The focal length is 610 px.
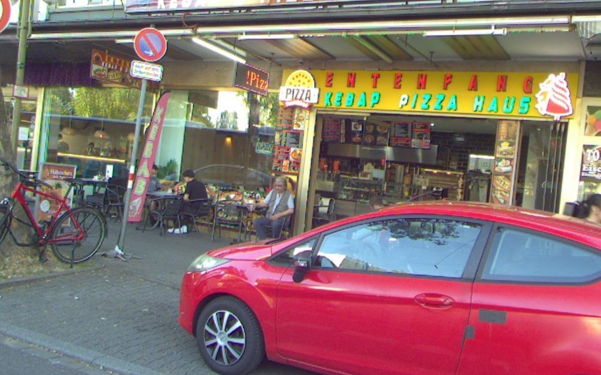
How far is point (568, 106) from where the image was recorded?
8.81 meters

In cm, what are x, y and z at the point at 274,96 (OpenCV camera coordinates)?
(-54, -185, 1292)

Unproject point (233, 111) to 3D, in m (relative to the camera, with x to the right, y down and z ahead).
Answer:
(-1.31, -1.45, 12.09)

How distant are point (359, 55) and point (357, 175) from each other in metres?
6.89

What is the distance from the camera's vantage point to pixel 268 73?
11143 mm

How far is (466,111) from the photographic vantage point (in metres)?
9.56

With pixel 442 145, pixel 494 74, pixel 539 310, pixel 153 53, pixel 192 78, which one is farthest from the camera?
pixel 442 145

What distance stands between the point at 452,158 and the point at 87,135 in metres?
12.9

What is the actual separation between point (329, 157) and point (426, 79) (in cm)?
768

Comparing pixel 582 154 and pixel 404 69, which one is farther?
pixel 404 69

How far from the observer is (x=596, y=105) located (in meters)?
8.75

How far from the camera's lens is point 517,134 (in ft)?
30.7

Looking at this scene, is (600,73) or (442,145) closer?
(600,73)

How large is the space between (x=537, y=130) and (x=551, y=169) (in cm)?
222

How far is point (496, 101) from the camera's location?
9331 mm

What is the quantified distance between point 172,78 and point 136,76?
75 centimetres

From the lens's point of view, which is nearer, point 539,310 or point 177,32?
point 539,310

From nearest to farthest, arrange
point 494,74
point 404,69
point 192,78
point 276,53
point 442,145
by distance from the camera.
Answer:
1. point 494,74
2. point 404,69
3. point 276,53
4. point 192,78
5. point 442,145

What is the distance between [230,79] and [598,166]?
22.0 feet

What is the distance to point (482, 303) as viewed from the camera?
3735 mm

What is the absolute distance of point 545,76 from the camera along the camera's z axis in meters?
9.05

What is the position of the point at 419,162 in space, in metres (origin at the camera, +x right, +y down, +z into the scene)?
(2.94, -0.61, 15.23)

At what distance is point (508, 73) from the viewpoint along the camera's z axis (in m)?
9.35
